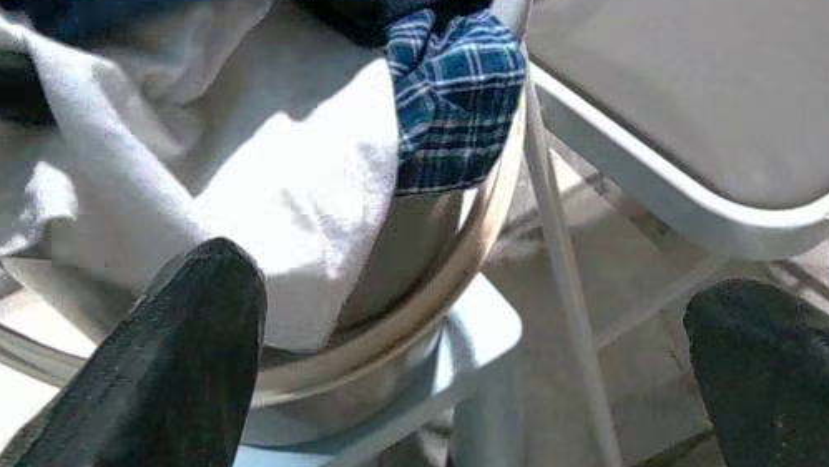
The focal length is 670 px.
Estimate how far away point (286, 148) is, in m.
0.226
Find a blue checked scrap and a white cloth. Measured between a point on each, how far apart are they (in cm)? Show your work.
Blue checked scrap: at (459, 77), depth ≈ 24.2 cm
White cloth: at (230, 118), depth ≈ 23.2 cm
Difference in the image plane ≈ 8.2 cm
Depth difference = 24.2 - 23.2 = 1.0 cm
Distance = √(difference in the image plane² + depth difference²) = √(8.2² + 1.0²) = 8.3 cm
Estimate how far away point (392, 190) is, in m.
0.235
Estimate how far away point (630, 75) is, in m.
0.517
